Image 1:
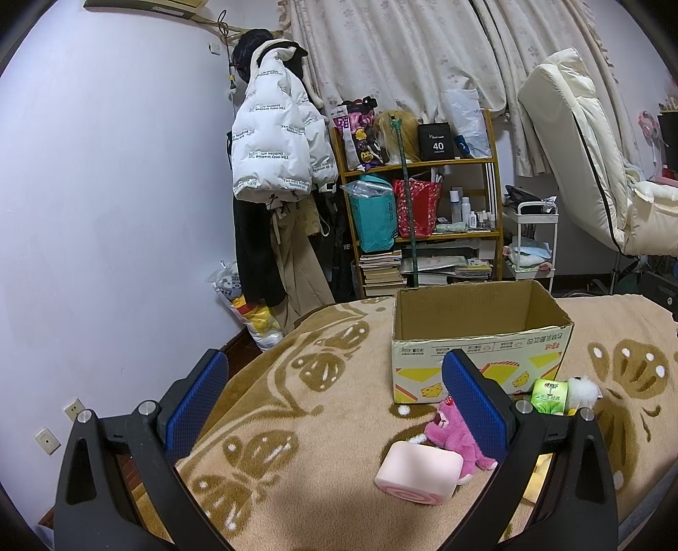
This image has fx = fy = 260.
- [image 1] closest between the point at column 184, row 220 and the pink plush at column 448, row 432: The pink plush at column 448, row 432.
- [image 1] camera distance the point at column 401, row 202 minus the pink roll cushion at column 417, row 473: 0.881 m.
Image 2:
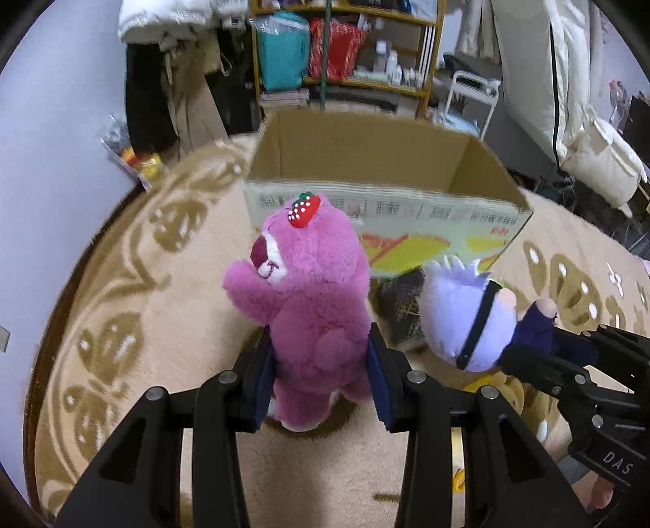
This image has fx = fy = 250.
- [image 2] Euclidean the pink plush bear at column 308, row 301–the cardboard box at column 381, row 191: 0.090 m.
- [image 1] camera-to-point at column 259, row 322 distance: 1.173 m.
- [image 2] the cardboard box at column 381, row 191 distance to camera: 0.152 m.
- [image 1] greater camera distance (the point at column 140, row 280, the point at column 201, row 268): The point at column 201, row 268.
